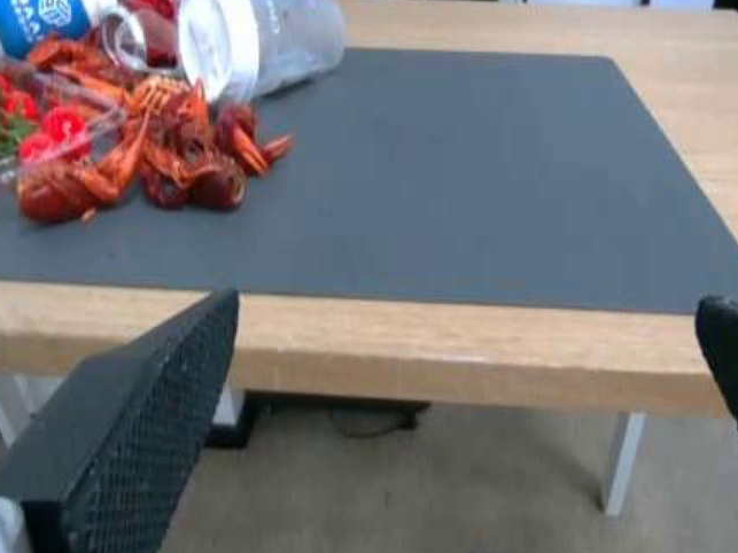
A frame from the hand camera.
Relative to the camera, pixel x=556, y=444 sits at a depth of 48.1 inches.
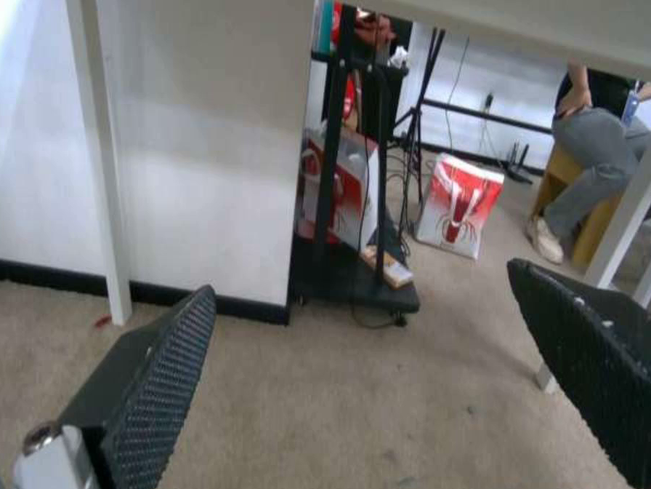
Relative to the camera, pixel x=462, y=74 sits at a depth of 111.1 inches.
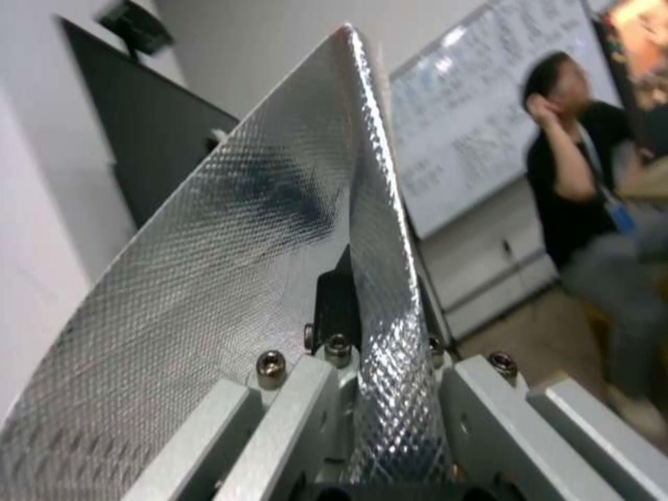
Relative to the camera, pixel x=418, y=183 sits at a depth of 95.4 inches.
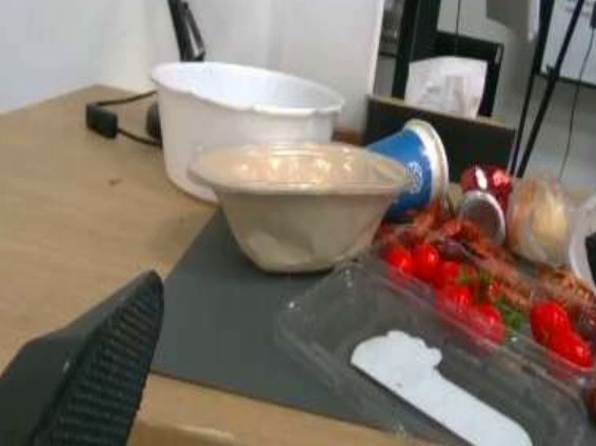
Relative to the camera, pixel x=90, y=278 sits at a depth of 15.6 inches.
